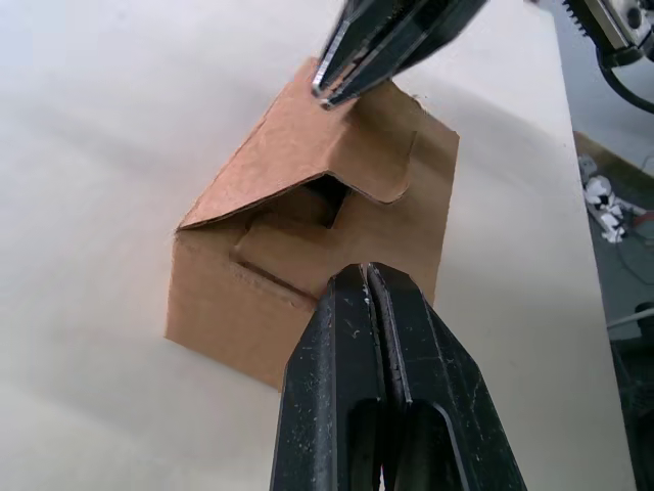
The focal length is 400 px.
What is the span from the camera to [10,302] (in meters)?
0.128

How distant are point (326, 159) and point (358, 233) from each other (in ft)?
0.074

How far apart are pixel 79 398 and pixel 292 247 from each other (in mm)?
80

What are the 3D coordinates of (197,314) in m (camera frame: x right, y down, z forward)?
(-0.039, 0.021, 0.119)

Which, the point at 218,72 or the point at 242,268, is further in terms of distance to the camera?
the point at 218,72

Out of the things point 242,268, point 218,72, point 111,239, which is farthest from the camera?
point 218,72

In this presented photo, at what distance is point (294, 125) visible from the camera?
12.8 centimetres

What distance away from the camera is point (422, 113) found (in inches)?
6.34

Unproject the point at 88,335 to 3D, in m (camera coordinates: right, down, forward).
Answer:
(-0.078, 0.029, 0.129)

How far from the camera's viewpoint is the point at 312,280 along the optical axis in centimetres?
10.7

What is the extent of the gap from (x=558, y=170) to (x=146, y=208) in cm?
30.3

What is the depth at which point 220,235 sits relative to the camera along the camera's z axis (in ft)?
0.345

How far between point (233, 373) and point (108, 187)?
0.309 ft

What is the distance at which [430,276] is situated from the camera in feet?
0.391

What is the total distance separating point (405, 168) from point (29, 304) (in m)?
0.130

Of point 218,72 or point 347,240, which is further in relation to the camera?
point 218,72

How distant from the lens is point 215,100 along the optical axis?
8.61 inches

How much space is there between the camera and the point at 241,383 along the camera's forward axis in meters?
0.136

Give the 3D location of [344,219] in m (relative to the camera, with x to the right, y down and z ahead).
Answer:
(0.005, -0.007, 0.117)

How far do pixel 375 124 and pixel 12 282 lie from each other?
13.0cm

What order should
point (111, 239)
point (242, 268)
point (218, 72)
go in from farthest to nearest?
point (218, 72)
point (111, 239)
point (242, 268)

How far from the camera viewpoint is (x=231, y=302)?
11.1 centimetres

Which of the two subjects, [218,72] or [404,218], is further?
[218,72]
